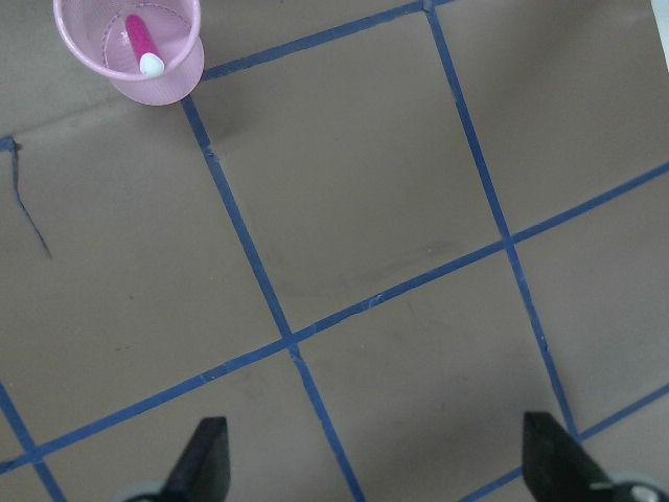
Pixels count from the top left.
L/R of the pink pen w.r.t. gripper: left
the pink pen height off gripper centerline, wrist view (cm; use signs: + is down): -15.6
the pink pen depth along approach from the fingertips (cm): 16.2
